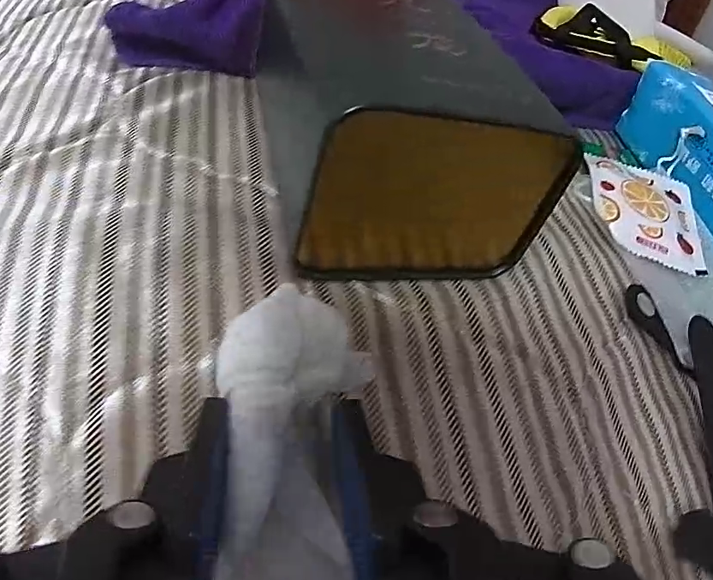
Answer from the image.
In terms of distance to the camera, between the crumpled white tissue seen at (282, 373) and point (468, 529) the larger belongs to the crumpled white tissue seen at (282, 373).
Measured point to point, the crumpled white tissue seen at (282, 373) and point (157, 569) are 0.06 meters apart.
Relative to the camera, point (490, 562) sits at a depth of 0.07 meters.
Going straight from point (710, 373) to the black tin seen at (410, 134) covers 0.15 meters.
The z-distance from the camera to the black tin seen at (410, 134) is 0.12 meters.
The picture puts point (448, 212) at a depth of 0.15 meters.
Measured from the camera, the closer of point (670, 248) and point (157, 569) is point (157, 569).
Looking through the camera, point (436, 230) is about 0.15 meters away.
